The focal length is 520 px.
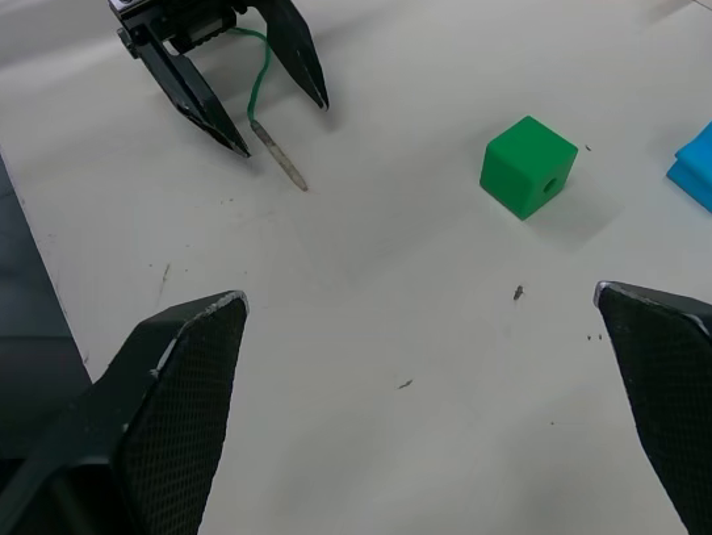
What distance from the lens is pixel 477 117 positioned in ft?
0.90

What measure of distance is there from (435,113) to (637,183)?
4.25 inches

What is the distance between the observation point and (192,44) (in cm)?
26.3

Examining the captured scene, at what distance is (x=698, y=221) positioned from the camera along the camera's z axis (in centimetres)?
22.9

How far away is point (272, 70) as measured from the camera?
0.30 meters

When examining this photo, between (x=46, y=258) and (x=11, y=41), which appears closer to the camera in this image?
(x=46, y=258)

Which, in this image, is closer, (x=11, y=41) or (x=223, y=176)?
(x=223, y=176)

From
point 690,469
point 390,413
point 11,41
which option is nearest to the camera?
point 690,469

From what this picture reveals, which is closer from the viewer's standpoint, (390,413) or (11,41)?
(390,413)

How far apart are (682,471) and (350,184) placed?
19.8 cm

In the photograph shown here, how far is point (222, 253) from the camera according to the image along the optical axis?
0.771 feet

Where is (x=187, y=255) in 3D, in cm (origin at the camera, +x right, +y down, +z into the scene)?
(-7.7, -0.5, 23.5)

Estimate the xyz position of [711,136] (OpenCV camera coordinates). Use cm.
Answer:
(16.5, -6.1, 23.1)

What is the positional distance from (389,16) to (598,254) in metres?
0.20

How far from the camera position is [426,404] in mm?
190

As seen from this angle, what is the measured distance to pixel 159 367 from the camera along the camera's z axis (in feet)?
0.22

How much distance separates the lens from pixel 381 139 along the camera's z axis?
266mm

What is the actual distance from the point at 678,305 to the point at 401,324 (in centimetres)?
13.6

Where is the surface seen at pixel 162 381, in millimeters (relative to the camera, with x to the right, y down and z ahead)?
(-24, 14, 65)

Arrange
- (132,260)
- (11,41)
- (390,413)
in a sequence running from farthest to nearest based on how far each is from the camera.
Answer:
(11,41) > (132,260) > (390,413)

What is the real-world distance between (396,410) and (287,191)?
0.12 meters

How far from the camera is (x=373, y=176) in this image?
0.832ft

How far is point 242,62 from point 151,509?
0.942 ft
